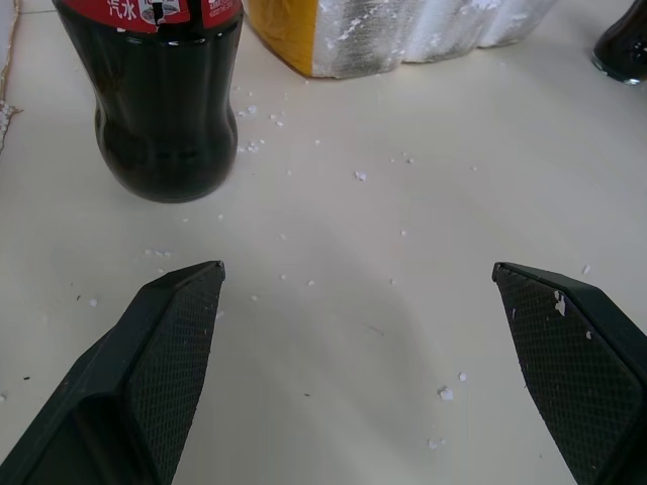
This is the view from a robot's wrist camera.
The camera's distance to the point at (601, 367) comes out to 0.065 metres.
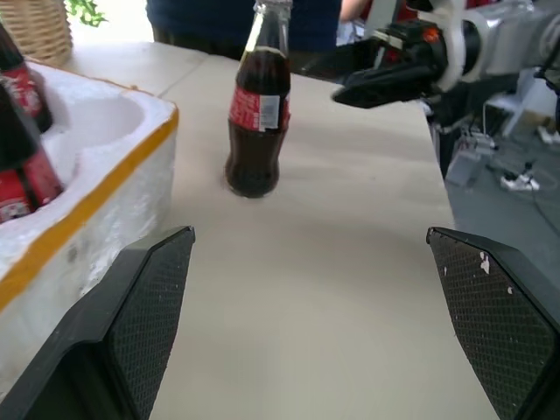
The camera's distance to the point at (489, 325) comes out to 0.074 metres.
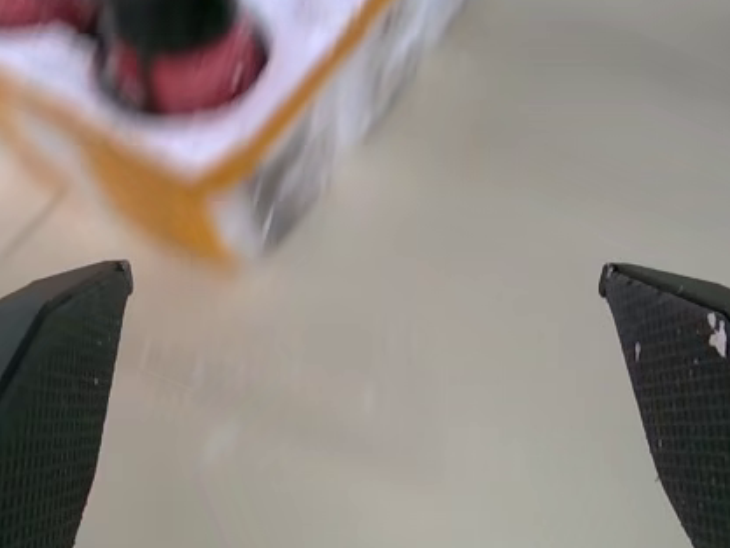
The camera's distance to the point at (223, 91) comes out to 0.232 metres.
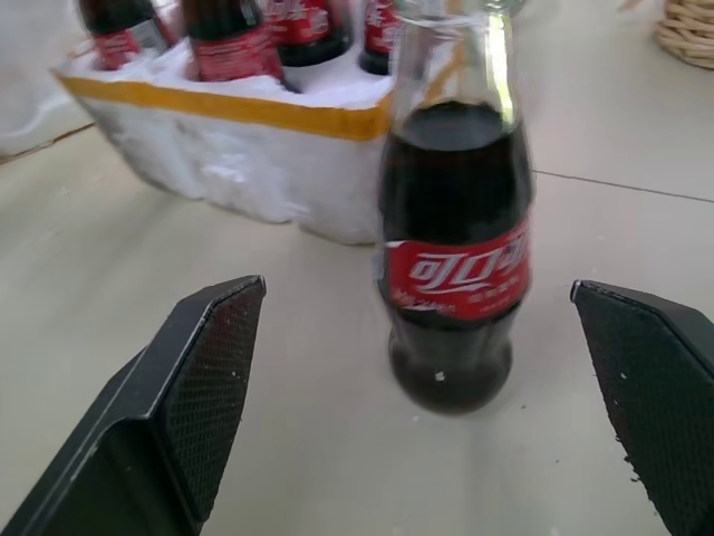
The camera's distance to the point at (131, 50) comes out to 0.282 metres.
